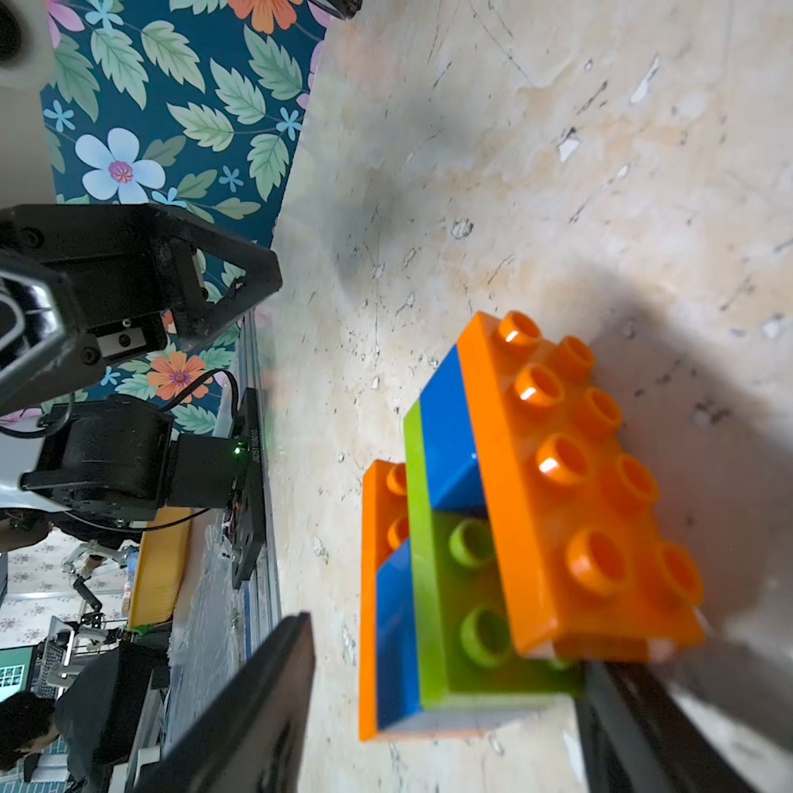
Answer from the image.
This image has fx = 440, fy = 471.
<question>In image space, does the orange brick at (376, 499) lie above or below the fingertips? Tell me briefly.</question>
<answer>The orange brick at (376, 499) appears above the fingertips in the picture.</answer>
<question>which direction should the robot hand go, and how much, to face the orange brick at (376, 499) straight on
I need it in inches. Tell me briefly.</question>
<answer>Jog 0.5 inches to the left and 0.6 inches up.</answer>
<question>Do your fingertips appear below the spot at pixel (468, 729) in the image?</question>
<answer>No.</answer>
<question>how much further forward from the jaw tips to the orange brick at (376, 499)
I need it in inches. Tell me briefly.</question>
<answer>Roughly 0.9 inches ahead of the tips.</answer>
